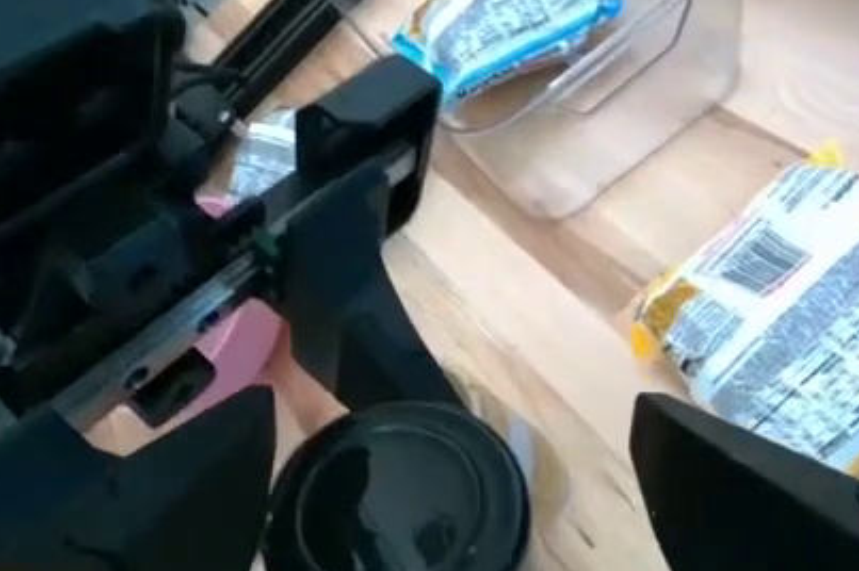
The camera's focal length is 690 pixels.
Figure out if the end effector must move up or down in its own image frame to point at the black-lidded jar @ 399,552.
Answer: down
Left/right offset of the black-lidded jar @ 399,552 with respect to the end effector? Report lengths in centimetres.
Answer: left 1.0 centimeters
